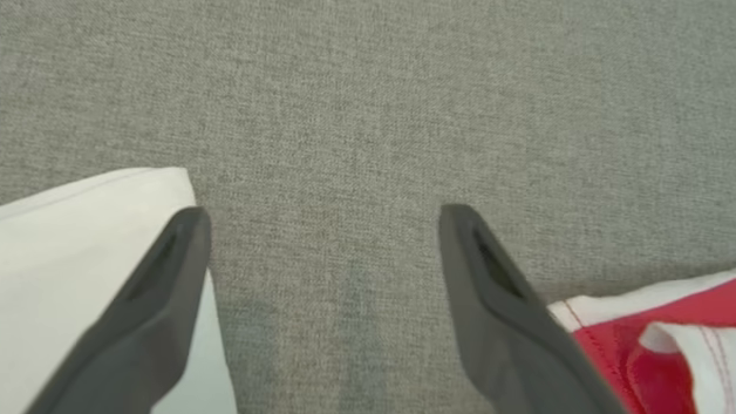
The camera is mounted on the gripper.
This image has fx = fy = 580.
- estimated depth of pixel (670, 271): 22.5 centimetres.
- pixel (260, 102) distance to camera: 18.3 centimetres.
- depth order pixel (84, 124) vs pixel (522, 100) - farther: Pixel (522, 100).
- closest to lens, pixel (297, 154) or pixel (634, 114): Pixel (297, 154).
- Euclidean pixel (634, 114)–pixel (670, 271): 6.2 centimetres.
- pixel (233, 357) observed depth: 16.3 centimetres.
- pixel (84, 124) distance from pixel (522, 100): 15.3 centimetres.
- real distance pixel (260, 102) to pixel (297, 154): 2.1 centimetres.
